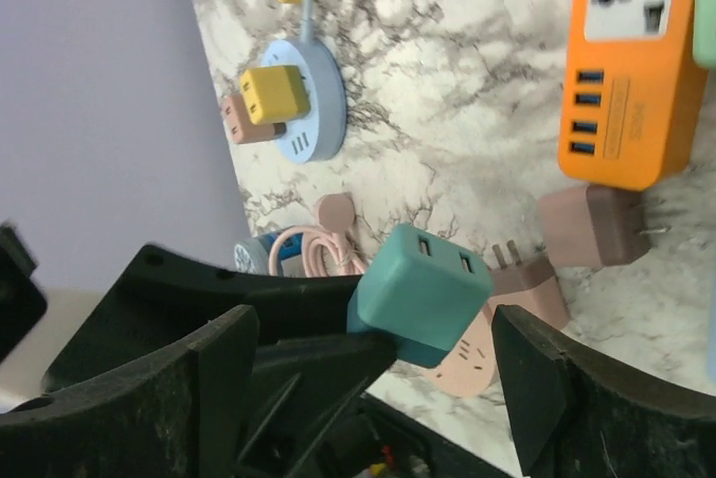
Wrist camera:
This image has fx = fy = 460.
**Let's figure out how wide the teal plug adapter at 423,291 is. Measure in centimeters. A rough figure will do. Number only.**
4

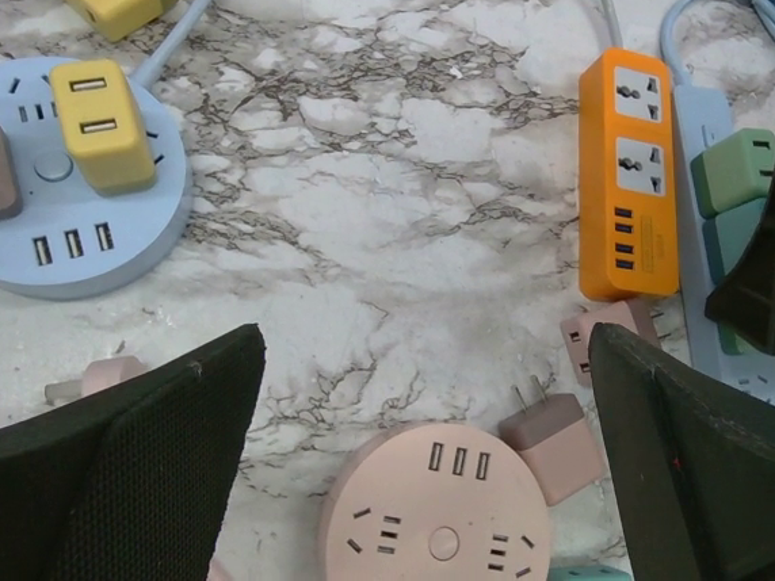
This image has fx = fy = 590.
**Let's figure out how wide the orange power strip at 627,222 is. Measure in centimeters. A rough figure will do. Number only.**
6

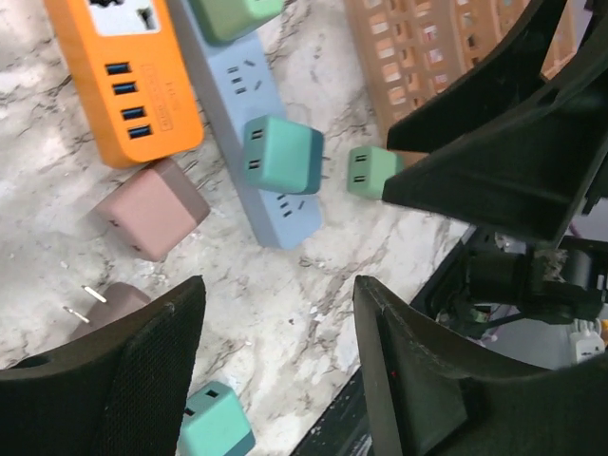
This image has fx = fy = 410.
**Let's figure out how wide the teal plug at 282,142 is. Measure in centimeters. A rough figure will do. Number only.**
5

